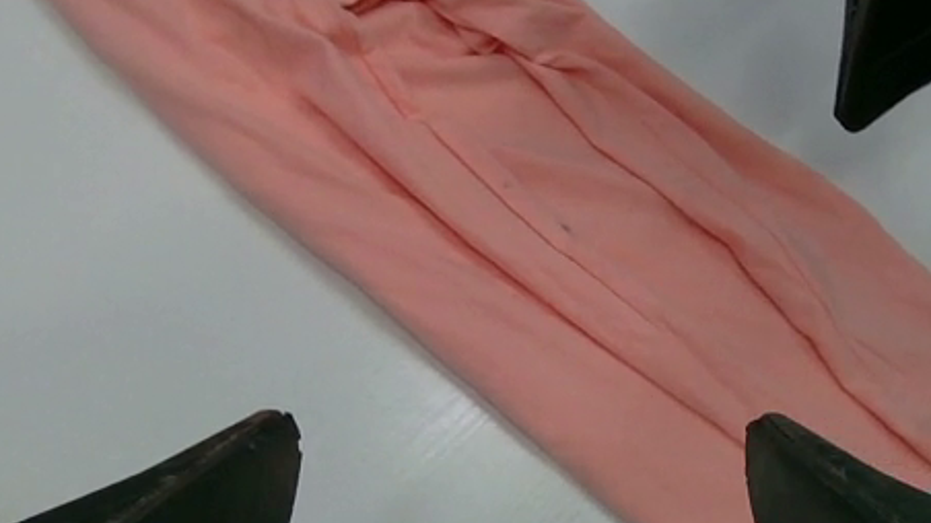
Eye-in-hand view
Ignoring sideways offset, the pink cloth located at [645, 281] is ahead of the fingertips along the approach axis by 19.0 cm.
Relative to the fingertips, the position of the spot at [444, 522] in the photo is lower.
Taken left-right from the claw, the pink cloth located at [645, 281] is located 5.2 cm right.
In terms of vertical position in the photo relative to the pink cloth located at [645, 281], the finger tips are further down.
